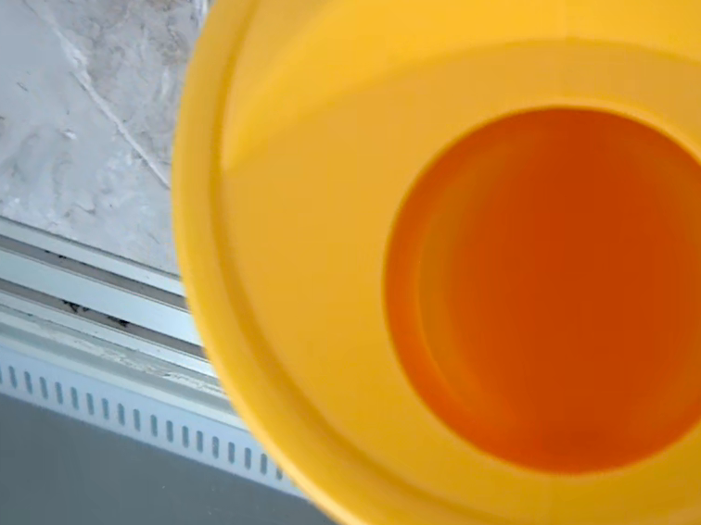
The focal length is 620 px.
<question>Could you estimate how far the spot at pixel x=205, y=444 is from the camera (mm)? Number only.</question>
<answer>459</answer>
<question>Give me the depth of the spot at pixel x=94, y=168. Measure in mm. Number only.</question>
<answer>403</answer>
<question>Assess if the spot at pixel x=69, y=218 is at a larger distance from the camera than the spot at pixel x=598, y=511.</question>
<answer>Yep</answer>
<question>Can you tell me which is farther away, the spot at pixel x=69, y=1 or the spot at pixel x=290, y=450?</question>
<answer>spot at pixel x=69, y=1</answer>
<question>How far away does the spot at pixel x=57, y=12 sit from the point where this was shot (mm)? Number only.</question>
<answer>370</answer>
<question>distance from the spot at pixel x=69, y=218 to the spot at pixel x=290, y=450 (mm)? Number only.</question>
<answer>389</answer>
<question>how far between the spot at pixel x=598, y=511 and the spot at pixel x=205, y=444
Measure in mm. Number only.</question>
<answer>425</answer>
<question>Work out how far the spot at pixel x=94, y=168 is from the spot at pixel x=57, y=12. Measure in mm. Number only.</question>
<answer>75</answer>
